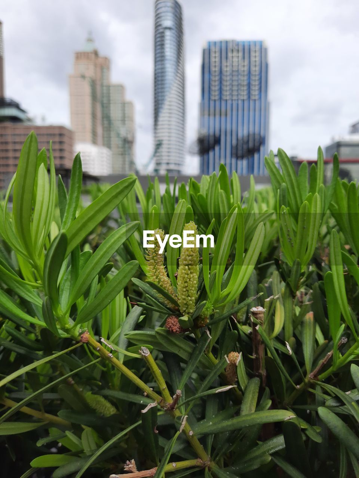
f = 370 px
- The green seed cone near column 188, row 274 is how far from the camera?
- 6.2 inches.
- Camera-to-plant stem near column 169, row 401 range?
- 6.8 inches.
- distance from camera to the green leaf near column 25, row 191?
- 5.9 inches.
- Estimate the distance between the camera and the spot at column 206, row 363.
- 7.4 inches.
